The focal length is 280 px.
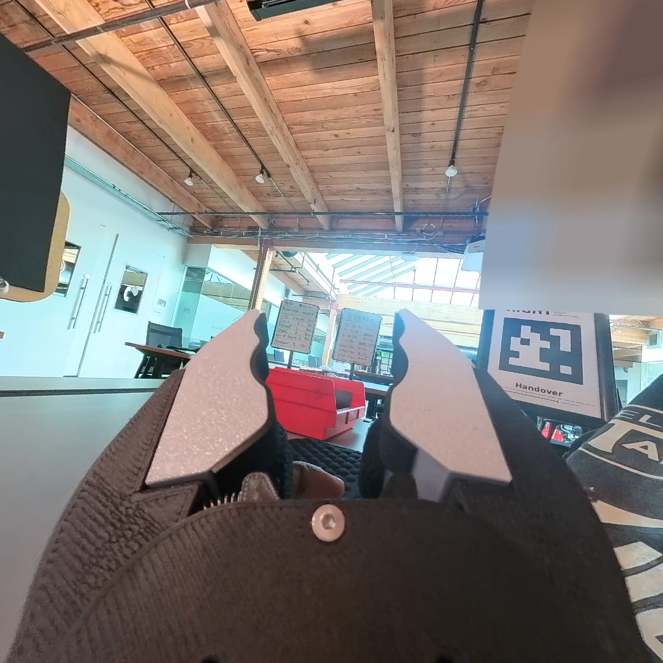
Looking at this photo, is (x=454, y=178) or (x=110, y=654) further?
(x=454, y=178)

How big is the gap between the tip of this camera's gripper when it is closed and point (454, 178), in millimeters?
4167

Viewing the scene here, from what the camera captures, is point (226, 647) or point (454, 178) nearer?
point (226, 647)

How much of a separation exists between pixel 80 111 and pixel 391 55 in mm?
3753

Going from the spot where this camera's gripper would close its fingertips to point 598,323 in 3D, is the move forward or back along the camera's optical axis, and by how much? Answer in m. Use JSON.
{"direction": "forward", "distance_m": 0.477}

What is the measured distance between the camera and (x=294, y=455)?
30.7 centimetres

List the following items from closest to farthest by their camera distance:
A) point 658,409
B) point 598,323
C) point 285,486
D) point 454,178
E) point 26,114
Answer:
point 285,486 < point 658,409 < point 26,114 < point 598,323 < point 454,178

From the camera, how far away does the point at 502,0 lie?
1.873 m

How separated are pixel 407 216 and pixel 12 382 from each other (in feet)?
15.653

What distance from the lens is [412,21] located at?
6.783ft

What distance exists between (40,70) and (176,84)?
337.5cm

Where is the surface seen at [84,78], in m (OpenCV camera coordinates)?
(-2.697, -2.769, 3.040)

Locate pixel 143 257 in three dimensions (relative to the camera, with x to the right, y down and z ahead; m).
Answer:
(-3.374, -1.333, 4.982)

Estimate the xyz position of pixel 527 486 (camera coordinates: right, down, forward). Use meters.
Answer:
(0.041, 0.033, 0.058)

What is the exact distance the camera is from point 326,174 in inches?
151.93

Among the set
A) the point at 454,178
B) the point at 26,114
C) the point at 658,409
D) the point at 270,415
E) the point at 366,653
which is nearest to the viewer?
the point at 366,653

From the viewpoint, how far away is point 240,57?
2349mm

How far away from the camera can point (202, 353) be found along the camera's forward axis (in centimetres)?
9.6

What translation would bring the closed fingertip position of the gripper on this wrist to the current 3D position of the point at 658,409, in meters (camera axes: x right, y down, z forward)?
(0.290, 0.078, 0.103)

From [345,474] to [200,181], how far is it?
540.2 cm

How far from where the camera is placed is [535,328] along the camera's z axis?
65.9cm

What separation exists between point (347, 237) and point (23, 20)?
3962 millimetres

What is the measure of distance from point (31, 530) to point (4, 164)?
1.960 ft

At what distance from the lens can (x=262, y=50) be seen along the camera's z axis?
2453 millimetres

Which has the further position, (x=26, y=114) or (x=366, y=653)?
(x=26, y=114)

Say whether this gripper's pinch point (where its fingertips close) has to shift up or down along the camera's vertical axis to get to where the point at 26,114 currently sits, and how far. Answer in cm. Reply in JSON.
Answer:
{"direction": "up", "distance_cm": 37.3}

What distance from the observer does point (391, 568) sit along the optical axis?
0.044 meters
